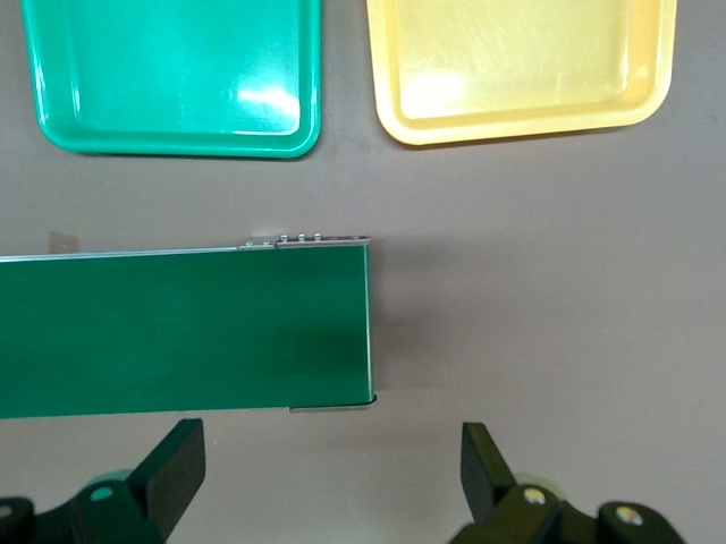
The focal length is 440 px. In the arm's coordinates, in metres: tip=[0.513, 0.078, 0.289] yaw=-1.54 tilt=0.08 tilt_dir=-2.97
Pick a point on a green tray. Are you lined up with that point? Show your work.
Green tray: pixel (134, 76)
Spot straight below the gripper: (348, 292)
Offset right in the picture ≈ -0.197 m
Offset up in the picture ≈ 0.195 m
Picture right, in the arm's axes = (cos(yaw), sin(yaw)) = (cos(-1.54), sin(-1.54)) = (0.031, -1.000)
Picture up, in the arm's axes = (-sin(yaw), cos(yaw)) = (1.000, 0.031)
Move = offset right × picture right + offset up × picture up = -0.197 × (0.031, -1.000) + 0.195 × (1.000, 0.031) = (0.189, 0.203) m
New position = tip + move = (0.513, 0.078) + (0.189, 0.203) = (0.702, 0.281) m
Distance to move = √(0.189² + 0.203²) = 0.277 m
Lined up (within 0.02 m)? 0.277 ≥ 0.02, so no
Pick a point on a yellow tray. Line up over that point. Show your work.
Yellow tray: pixel (467, 68)
Spot straight below the gripper: (348, 292)
Offset right in the picture ≈ 0.114 m
Offset up in the picture ≈ 0.199 m
Picture right, in the arm's axes = (cos(yaw), sin(yaw)) = (cos(-1.54), sin(-1.54)) = (0.031, -1.000)
Picture up, in the arm's axes = (-sin(yaw), cos(yaw)) = (1.000, 0.031)
Move = offset right × picture right + offset up × picture up = 0.114 × (0.031, -1.000) + 0.199 × (1.000, 0.031) = (0.203, -0.108) m
New position = tip + move = (0.513, 0.078) + (0.203, -0.108) = (0.716, -0.030) m
Distance to move = √(0.203² + (-0.108)²) = 0.230 m
Lined up before the move (within 0.02 m)? 0.230 ≥ 0.02, so no
